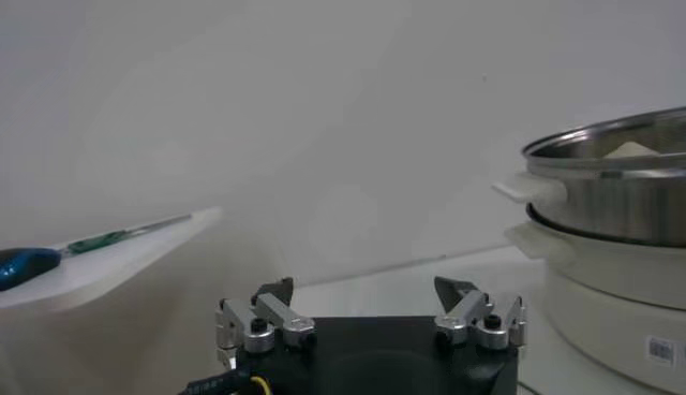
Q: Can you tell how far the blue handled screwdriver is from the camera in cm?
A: 36.4 centimeters
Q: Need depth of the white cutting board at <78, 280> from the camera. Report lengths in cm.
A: 32.4 centimeters
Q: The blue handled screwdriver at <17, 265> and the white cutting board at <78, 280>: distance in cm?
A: 10.3 centimeters
